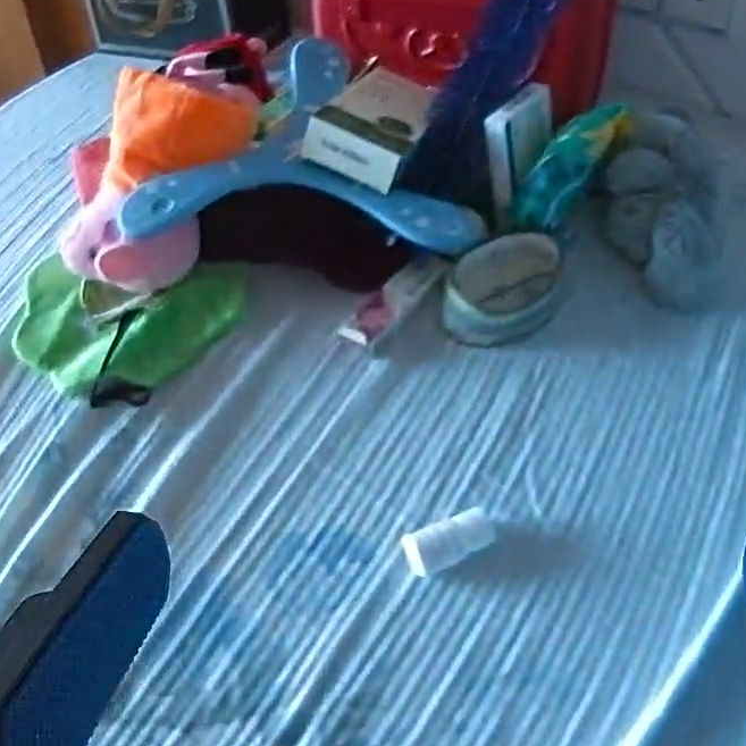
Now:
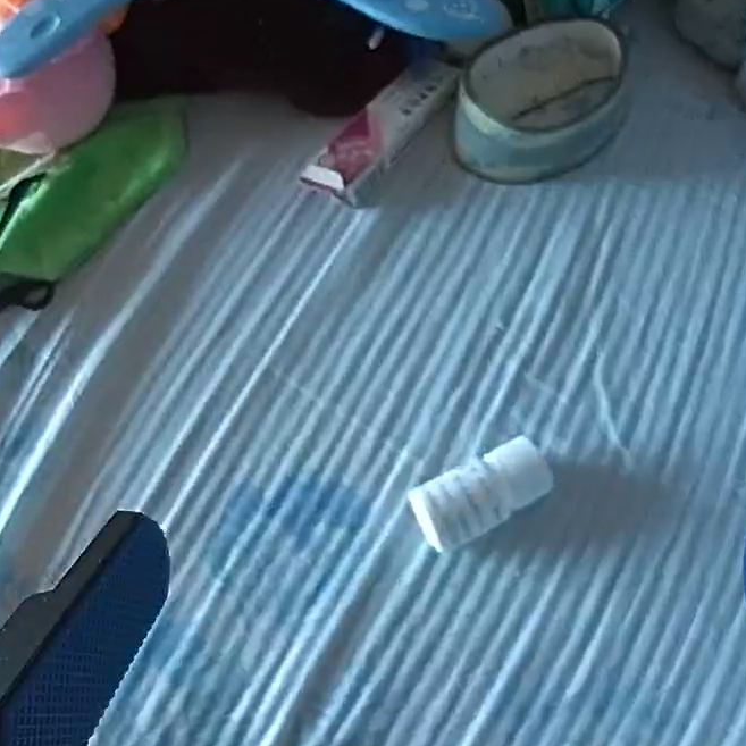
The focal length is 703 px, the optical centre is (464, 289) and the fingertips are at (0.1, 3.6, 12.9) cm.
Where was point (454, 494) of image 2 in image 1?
[433, 538]
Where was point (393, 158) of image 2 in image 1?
[400, 326]
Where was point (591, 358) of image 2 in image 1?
[525, 462]
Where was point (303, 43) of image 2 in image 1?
[337, 236]
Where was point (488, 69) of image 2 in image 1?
[467, 266]
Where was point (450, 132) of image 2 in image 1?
[438, 310]
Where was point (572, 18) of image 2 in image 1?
[528, 231]
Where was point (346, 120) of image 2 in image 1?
[367, 296]
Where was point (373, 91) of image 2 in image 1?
[386, 276]
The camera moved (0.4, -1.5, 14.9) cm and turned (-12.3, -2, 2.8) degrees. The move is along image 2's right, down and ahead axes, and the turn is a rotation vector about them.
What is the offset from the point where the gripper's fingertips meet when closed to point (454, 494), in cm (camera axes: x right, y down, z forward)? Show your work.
Same point in image 1: (433, 538)
Lens distortion: too large to triangulate
Depth: about 22.7 cm
Right of the camera: about -0.3 cm
Down from the camera: about 6.8 cm
From the fingertips = (right, down, depth) - fingertips = (-0.3, 6.8, 22.7) - (0.1, 3.6, 12.9) = (-0.4, 3.2, 9.8) cm
Would the fingertips close on that exact spot? no
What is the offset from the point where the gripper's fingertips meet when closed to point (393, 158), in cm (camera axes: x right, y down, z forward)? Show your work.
Same point in image 1: (400, 326)
Lens distortion: small
With the camera's turn undone = (400, 326) rotated by (12.3, 2, -2.8) degrees = (422, 177)
Shift in x = 422 - 393 = 29 px
Pixels from centre = 422 - 464 = -42 px
Depth = (focal length * move right - pixels from centre * move ahead) / shift = (703 * 0.4 - (-42) * 14.9) / 29 = (281.2 - (-625.8)) / 29 = 907 / 29 = 31.3 cm
Right of the camera = (x - centre x) * depth / focal length = (393 - 464) * 31.3 / 703 = -3.2 cm
Down from the camera = (y - centre y) * depth / focal length = (158 - 289) * 31.3 / 703 = -5.8 cm
From the fingertips = (right, down, depth) - fingertips = (-3.2, -5.8, 31.3) - (0.1, 3.6, 12.9) = (-3.3, -9.4, 18.4) cm
Would the fingertips close on that exact spot? no
